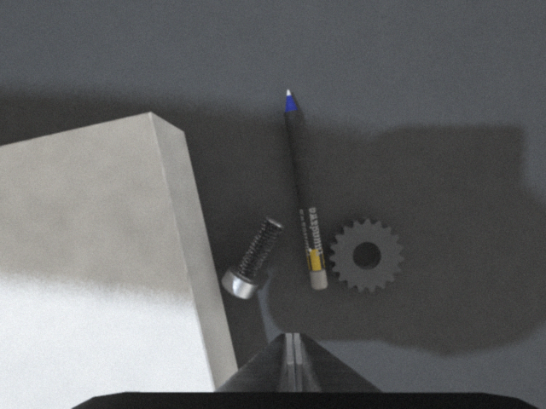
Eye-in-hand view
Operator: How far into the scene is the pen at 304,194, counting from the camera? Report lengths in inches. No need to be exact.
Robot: 6
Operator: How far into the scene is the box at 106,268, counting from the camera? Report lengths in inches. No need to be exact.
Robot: 5
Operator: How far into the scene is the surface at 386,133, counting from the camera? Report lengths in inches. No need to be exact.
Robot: 7
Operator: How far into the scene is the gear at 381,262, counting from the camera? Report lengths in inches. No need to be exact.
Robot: 6
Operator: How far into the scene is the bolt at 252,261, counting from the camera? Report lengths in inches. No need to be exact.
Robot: 6
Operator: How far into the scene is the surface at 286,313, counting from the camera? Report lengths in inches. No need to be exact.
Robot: 7
